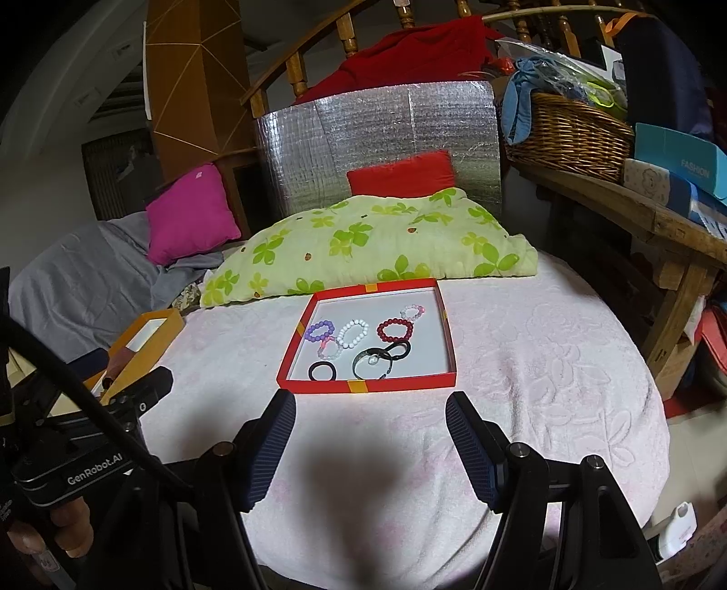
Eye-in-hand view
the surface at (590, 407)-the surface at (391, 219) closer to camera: the surface at (590, 407)
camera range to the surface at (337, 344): 19.2 in
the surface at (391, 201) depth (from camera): 32.4 in
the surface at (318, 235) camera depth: 26.6 in
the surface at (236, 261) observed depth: 28.9 in
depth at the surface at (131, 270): 27.8 in
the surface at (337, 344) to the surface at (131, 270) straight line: 32.7 in
